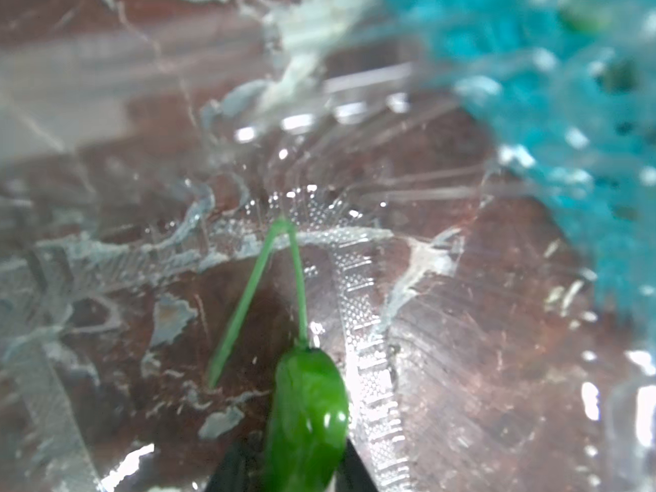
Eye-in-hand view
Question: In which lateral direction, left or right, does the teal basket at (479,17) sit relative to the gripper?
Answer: right

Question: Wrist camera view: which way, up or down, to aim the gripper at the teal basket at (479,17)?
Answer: up

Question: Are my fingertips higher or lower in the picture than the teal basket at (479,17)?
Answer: lower

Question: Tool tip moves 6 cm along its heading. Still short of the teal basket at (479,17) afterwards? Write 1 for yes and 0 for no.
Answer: 0

